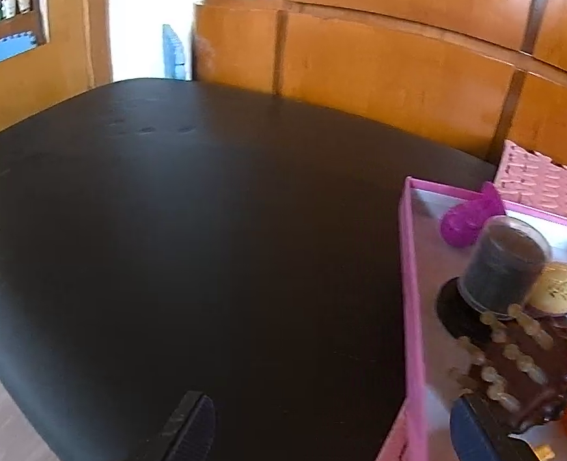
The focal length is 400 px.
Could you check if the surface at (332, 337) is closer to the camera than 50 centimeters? yes
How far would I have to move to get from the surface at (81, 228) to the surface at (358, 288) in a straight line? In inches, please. around 10.4 inches
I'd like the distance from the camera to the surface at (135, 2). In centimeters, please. around 141.9 centimeters
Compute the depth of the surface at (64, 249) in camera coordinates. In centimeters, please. around 32.9 centimeters
